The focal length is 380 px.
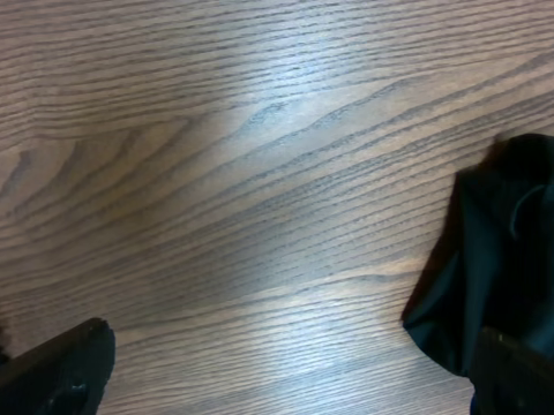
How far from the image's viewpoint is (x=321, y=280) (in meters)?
0.257

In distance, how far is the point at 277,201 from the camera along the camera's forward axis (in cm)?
24.0

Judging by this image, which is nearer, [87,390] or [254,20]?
[87,390]

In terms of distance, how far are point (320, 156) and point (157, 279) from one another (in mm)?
130

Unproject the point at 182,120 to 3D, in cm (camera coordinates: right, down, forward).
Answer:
(-5.4, -5.1, 22.1)

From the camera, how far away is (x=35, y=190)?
0.221 metres

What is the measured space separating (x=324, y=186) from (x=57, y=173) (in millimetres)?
159

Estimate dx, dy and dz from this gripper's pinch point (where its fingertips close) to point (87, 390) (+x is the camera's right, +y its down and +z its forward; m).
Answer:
(-0.046, 0.007, -0.009)

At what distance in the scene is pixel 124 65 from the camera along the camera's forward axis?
211mm

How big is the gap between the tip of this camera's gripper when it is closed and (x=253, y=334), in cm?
17.6

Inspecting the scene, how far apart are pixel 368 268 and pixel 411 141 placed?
9.1 centimetres

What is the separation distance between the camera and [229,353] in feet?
0.860

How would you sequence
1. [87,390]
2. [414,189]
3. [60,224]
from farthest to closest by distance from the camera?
[414,189]
[60,224]
[87,390]

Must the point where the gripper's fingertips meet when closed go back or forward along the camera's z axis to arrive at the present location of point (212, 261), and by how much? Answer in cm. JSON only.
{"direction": "forward", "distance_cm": 14.9}

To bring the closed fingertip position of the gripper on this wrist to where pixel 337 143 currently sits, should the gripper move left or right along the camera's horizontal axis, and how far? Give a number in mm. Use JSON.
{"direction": "right", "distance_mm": 35}

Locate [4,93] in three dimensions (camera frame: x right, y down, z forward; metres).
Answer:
(-0.147, -0.061, 0.208)

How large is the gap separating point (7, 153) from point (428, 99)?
0.825 feet

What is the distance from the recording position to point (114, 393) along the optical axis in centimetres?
25.9

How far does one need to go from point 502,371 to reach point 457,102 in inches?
7.94

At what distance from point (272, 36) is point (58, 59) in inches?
4.63

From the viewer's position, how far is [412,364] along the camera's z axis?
28.4 centimetres

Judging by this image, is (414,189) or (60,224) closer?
(60,224)

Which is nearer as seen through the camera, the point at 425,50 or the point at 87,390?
the point at 87,390

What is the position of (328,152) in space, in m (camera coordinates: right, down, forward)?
(0.033, -0.035, 0.236)

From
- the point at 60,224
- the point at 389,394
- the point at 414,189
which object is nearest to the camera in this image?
the point at 60,224

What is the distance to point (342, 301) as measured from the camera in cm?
26.3

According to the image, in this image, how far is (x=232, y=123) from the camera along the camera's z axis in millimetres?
225
